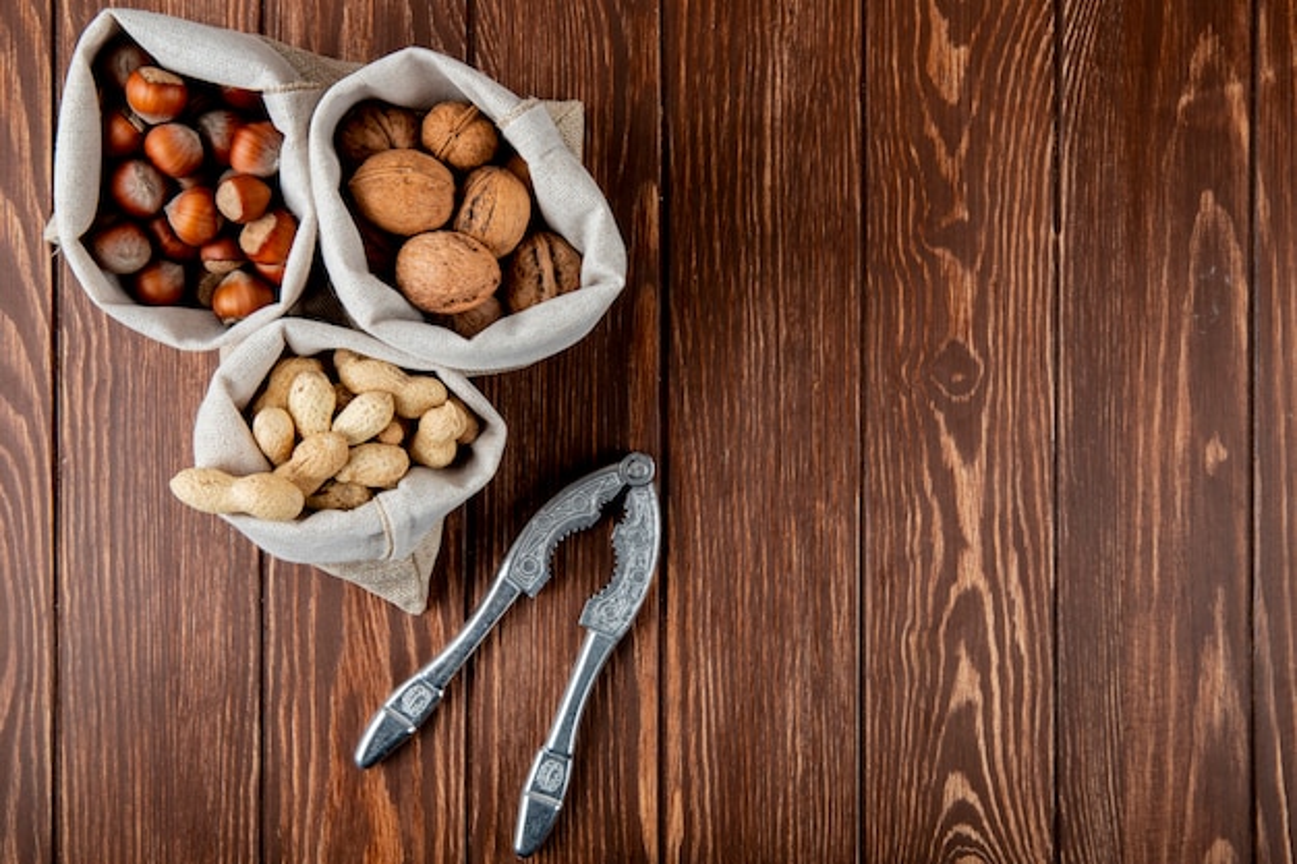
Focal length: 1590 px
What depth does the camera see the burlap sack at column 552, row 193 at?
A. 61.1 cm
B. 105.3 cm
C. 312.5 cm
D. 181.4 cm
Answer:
A. 61.1 cm
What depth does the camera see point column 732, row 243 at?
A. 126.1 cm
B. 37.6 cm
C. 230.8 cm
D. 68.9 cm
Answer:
D. 68.9 cm
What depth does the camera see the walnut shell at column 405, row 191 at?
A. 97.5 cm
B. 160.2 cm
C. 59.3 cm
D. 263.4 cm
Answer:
C. 59.3 cm
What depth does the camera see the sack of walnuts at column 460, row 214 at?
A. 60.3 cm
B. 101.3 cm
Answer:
A. 60.3 cm
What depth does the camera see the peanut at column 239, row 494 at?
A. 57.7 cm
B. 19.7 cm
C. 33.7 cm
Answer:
A. 57.7 cm
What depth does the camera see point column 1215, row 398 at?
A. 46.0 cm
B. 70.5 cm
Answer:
B. 70.5 cm
